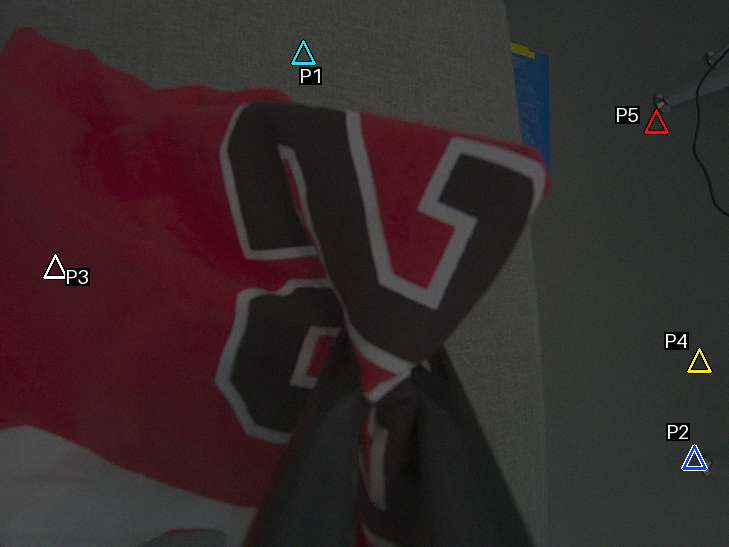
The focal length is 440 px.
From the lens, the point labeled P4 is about 98 cm away.
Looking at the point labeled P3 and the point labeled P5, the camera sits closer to the point labeled P3.
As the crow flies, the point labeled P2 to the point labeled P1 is 119 cm.
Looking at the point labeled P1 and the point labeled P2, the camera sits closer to the point labeled P1.
